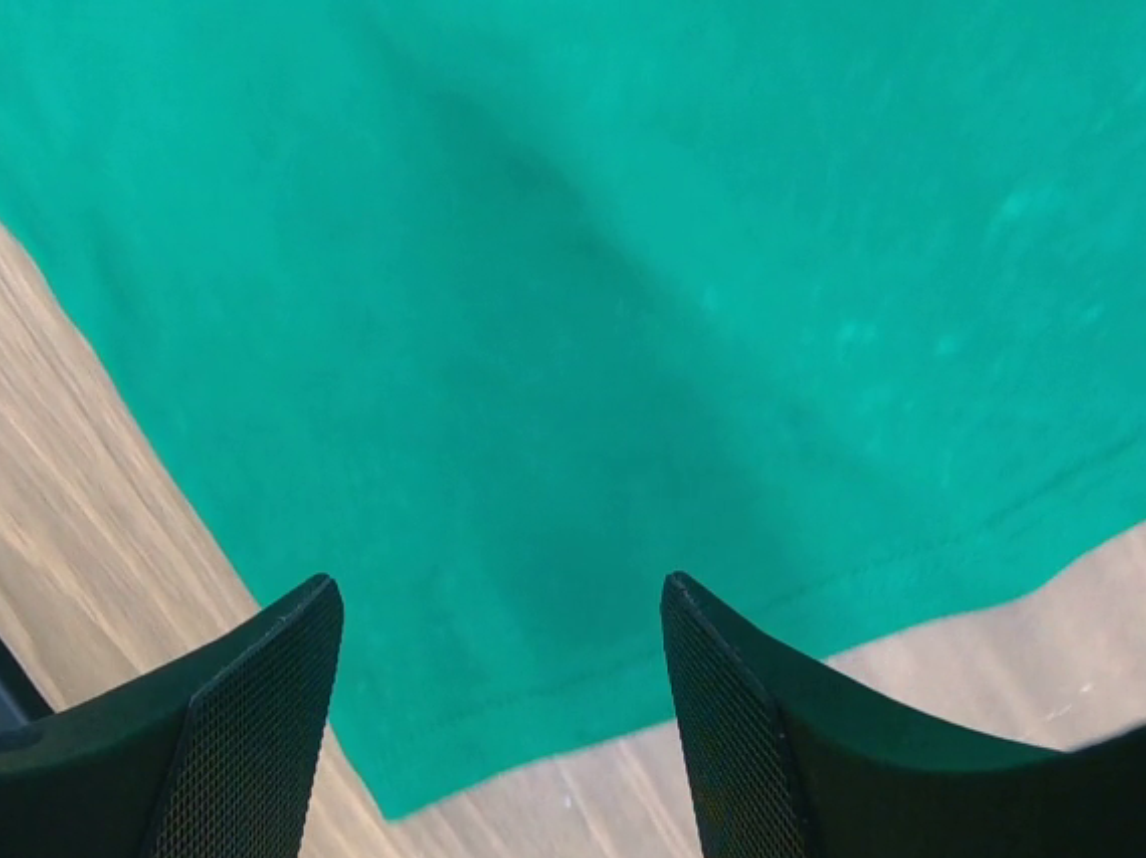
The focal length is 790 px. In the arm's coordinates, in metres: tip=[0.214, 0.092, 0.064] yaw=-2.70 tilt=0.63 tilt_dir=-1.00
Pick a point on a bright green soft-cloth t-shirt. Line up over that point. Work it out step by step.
Bright green soft-cloth t-shirt: at (503, 312)
Going straight down, the gripper lands at: (523, 513)
Gap right in the image ≈ -0.004 m
Gap up in the image ≈ 0.050 m
Image right, in the arm's axes = (cos(yaw), sin(yaw)) = (cos(-2.70), sin(-2.70)) = (-0.904, -0.427)
Image up, in the arm's axes = (-sin(yaw), cos(yaw)) = (0.427, -0.904)
Move = gap right * image right + gap up * image up = -0.004 * (-0.904, -0.427) + 0.050 * (0.427, -0.904) = (0.025, -0.043) m
Target = tip + move = (0.214, 0.092) + (0.025, -0.043) = (0.239, 0.049) m
Distance to move = sqrt(0.025^2 + (-0.043)^2) = 0.050 m
Lined up already (within 0.02 m)? 0.050 >= 0.02, so no
